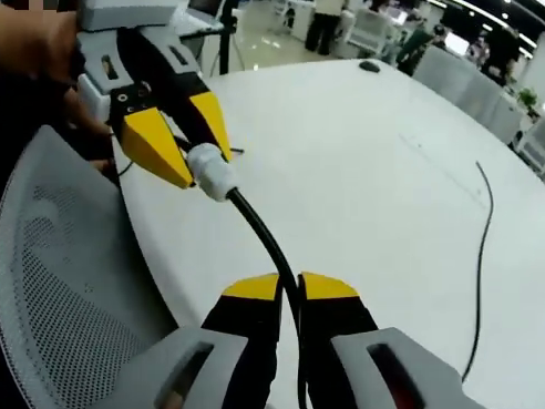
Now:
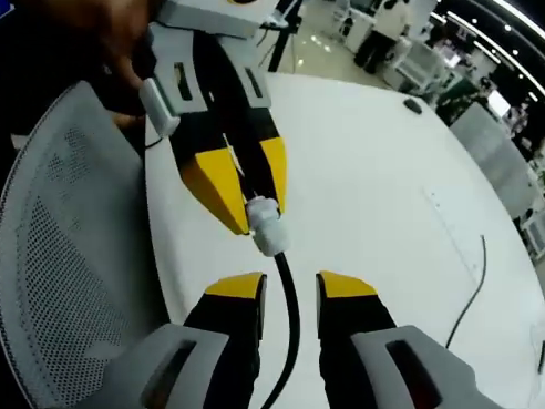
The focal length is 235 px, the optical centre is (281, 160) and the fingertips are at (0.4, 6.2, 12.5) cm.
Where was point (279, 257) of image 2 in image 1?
[234, 196]
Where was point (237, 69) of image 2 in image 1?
[160, 48]
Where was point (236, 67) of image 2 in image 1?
[159, 47]
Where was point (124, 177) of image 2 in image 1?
[104, 205]
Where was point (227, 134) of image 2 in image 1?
[159, 110]
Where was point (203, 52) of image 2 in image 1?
[126, 43]
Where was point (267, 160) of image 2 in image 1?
[200, 112]
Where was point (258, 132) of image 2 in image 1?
[188, 92]
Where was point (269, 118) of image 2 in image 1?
[198, 79]
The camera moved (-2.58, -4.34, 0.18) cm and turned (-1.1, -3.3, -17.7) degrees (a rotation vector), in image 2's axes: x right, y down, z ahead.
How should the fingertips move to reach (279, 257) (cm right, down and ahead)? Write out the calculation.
Match in image 1: (234, 196)
Lens distortion: small
Without the rotation = (234, 196) rotated by (1.1, 3.3, 17.7) degrees = (240, 177)
Parallax in y = 177 − 257 = -80 px
Pixels from centre = 177 − 160 = 17 px
Depth = (focal length × move down − pixels from centre × move ahead) ÷ parallax = (235 × (-4.34) − 17 × 0.18) ÷ (-80) = (-1019.9 − 3.06) ÷ (-80) = -1022.96 ÷ (-80) = 12.8 cm
Right of the camera ≈ -0.1 cm
Down from the camera ≈ 5.7 cm
From the fingertips = (right, down, depth) − fingertips = (-0.1, 5.7, 12.8) − (0.4, 6.2, 12.5) = (-0.5, -0.5, 0.3) cm
Is that point where the fingertips would close? yes
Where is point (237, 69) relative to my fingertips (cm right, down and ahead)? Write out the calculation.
Match in image 1: (160, 48)
Lens distortion: too large to triangulate
Depth by eye ≈ 13.8 cm
Right of the camera ≈ -2.8 cm
Down from the camera ≈ -5.7 cm
From the fingertips = (right, down, depth) − fingertips = (-2.8, -5.7, 13.8) − (0.4, 6.2, 12.5) = (-3.2, -11.9, 1.3) cm
Is that point where the fingertips would close? no
